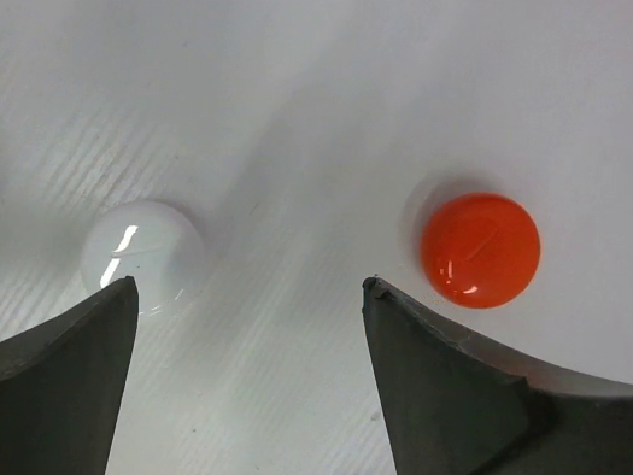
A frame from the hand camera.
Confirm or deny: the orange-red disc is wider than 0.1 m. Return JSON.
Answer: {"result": false}
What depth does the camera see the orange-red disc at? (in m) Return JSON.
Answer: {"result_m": 0.188}
